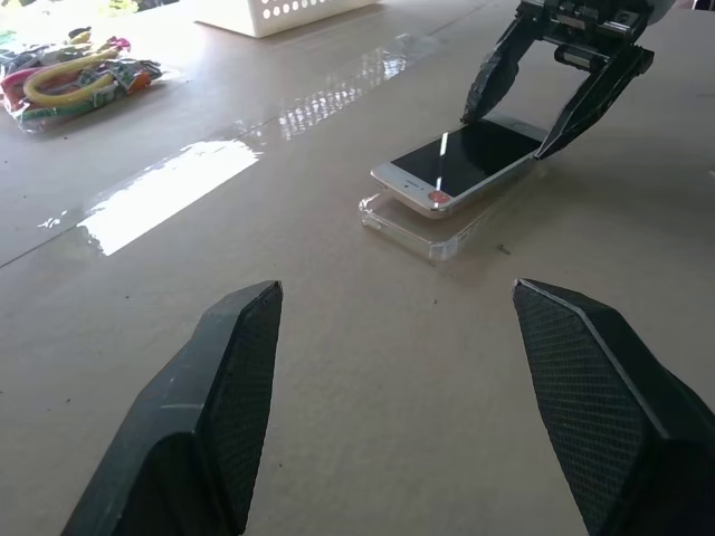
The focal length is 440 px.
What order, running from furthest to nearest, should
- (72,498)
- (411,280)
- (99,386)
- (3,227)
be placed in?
(3,227) → (411,280) → (99,386) → (72,498)

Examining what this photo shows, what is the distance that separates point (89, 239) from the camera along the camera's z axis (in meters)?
0.235

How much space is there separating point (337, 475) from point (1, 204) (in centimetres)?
25.9

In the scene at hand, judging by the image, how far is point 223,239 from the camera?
0.765 ft

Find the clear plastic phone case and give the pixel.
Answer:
[441, 230]

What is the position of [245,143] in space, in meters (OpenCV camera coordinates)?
(-0.080, -0.088, 0.310)

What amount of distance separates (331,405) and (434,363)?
4.4 centimetres

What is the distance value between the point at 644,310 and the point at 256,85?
34.3 cm

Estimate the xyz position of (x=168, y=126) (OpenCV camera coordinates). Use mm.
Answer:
(-145, -108, 334)

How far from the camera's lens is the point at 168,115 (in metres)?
0.349

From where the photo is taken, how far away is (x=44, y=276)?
0.704 ft

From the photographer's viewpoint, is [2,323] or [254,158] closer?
[2,323]

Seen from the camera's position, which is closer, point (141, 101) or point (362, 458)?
point (362, 458)

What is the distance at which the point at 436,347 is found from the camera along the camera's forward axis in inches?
7.09

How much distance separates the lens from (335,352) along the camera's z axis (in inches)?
7.06

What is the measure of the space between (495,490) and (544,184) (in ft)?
0.608

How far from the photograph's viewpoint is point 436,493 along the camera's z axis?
0.455ft

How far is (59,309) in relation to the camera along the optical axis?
19.8 cm
